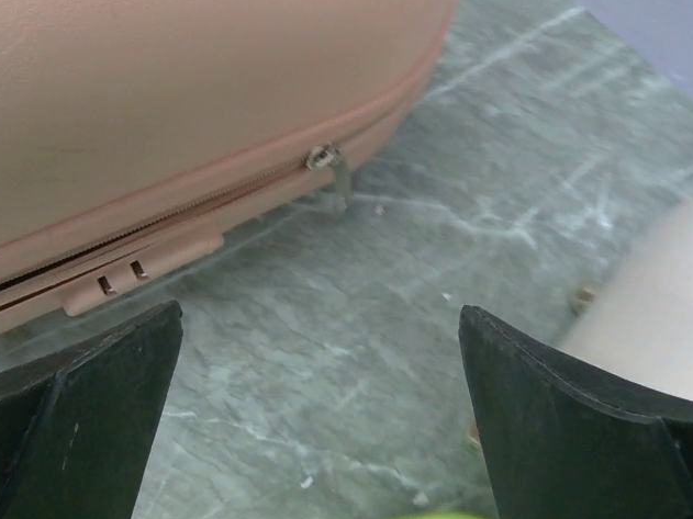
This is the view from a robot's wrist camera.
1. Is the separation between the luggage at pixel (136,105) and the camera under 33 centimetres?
yes
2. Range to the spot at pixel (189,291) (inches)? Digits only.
12.2
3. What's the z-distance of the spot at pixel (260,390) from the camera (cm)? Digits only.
30.6
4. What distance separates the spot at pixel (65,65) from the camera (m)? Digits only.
0.131
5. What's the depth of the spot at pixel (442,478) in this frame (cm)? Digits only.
31.4
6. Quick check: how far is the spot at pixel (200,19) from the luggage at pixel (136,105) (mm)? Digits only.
34
